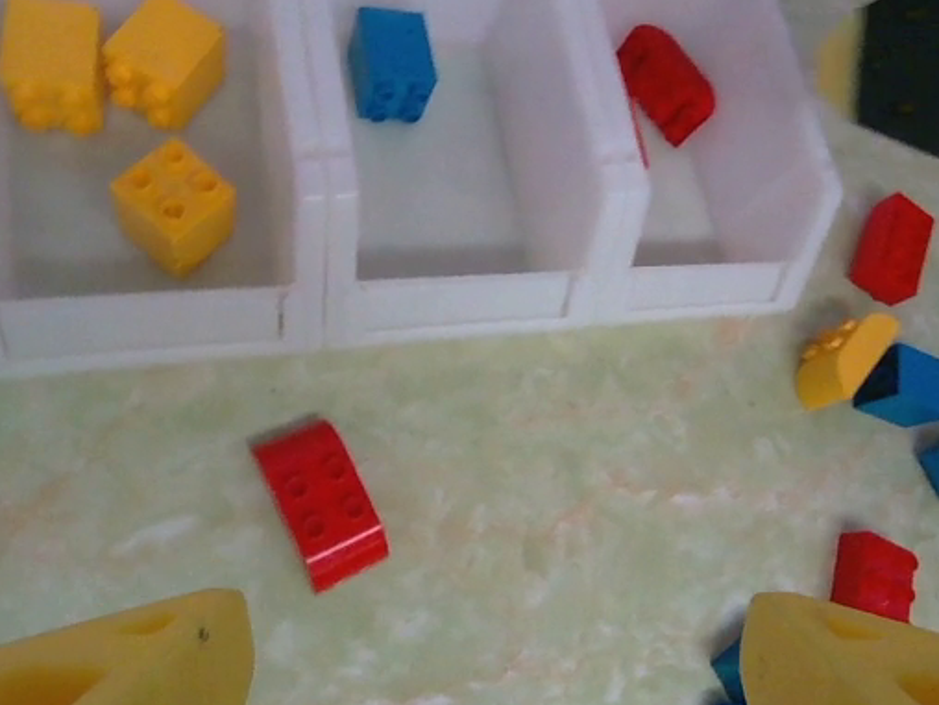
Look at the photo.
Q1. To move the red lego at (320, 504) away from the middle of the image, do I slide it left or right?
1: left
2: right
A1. 1

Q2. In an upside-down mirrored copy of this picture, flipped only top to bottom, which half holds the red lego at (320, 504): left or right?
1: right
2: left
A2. 2

